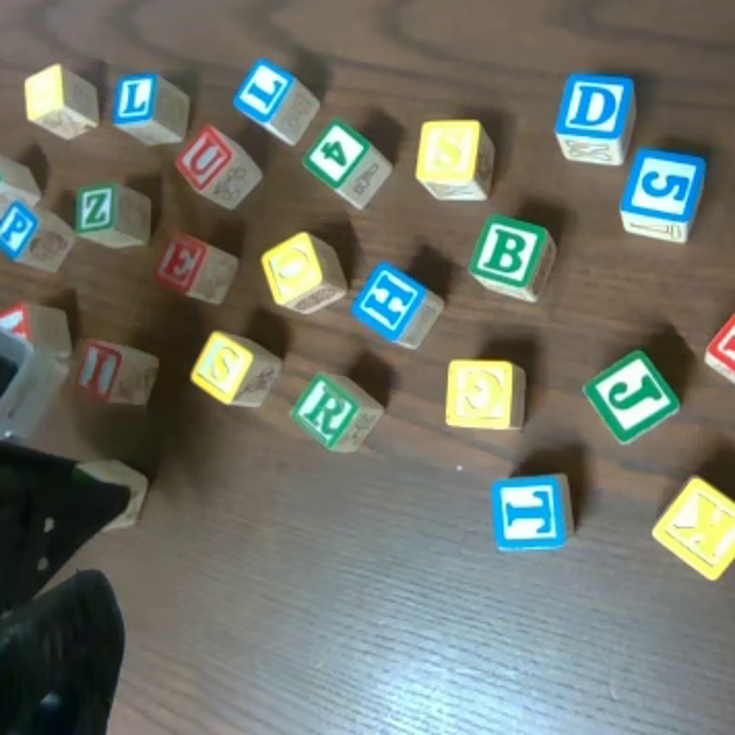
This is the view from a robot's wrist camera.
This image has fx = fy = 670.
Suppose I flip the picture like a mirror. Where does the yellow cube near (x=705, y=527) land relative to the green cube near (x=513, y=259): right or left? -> left
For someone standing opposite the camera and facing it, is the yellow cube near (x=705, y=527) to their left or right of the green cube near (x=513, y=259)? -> left
